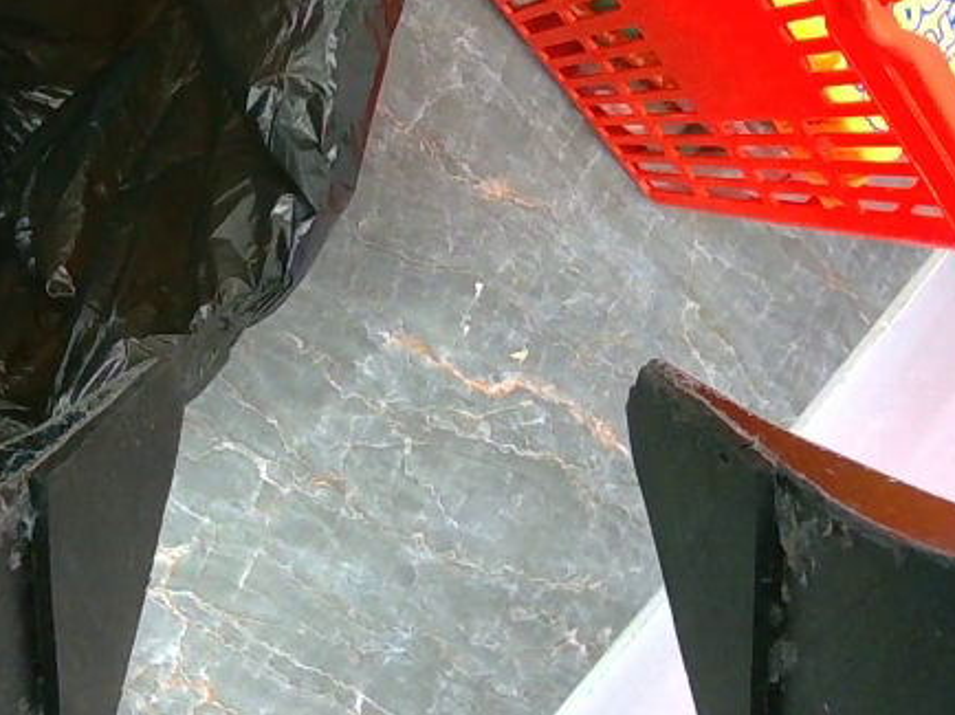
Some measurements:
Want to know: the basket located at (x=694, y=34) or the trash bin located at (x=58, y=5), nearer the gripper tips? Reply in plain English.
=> The trash bin sits closer.
